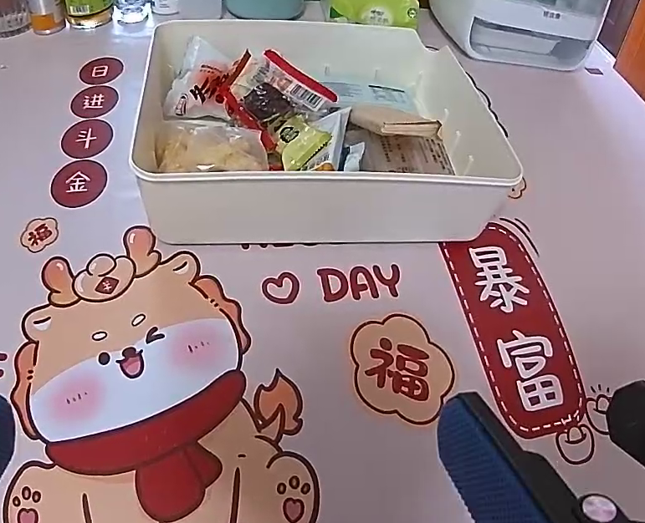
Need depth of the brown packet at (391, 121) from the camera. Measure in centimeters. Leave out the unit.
43.7
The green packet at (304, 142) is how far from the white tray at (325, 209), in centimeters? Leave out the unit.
7.4
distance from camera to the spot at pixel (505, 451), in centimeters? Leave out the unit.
8.9
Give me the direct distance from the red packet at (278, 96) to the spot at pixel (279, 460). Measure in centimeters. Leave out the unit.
31.0
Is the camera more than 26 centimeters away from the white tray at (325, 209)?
yes
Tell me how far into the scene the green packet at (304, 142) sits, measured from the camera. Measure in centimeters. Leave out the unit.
42.5
